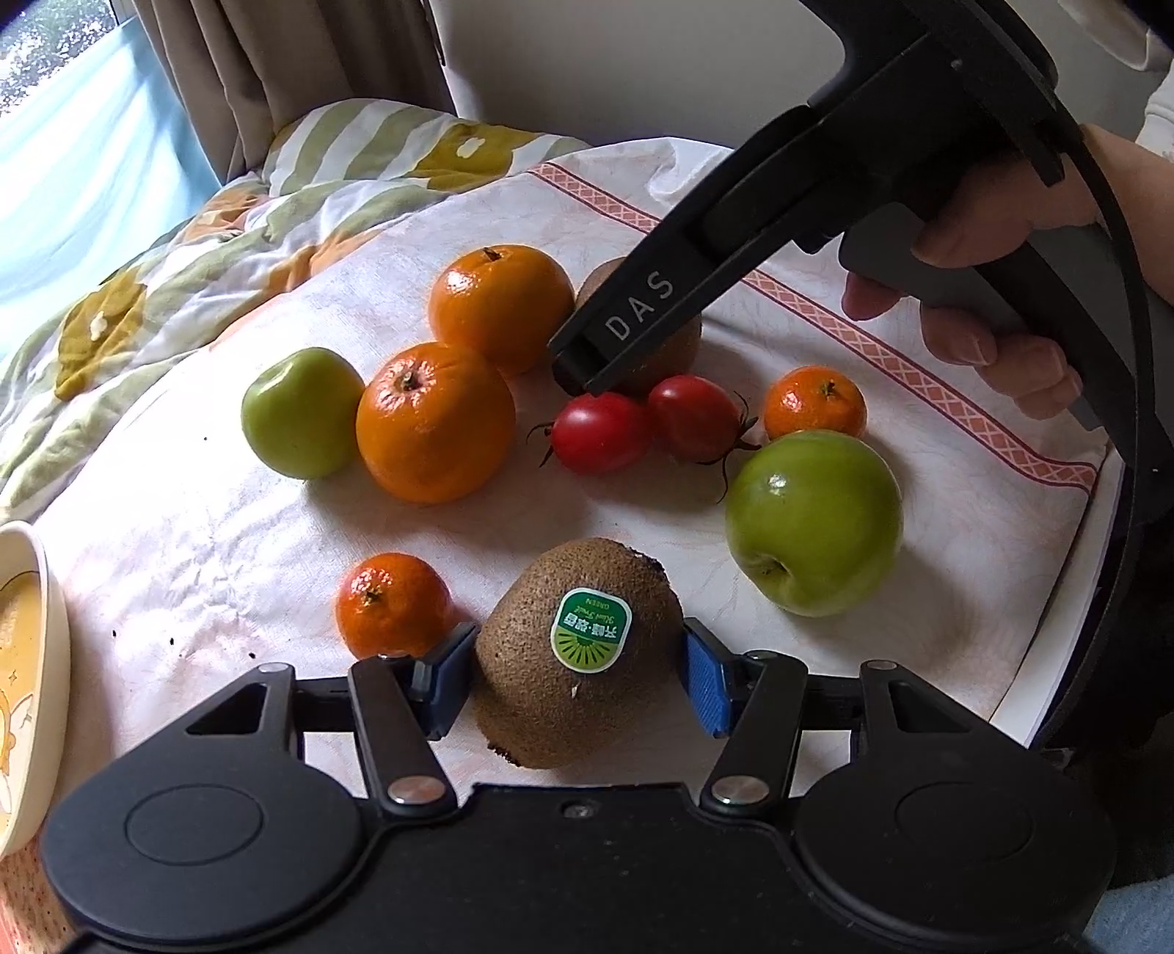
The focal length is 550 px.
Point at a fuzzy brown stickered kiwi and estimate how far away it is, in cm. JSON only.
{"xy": [578, 654], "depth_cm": 12.2}
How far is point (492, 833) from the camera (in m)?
0.055
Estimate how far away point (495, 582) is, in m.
0.181
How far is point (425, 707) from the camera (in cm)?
10.1
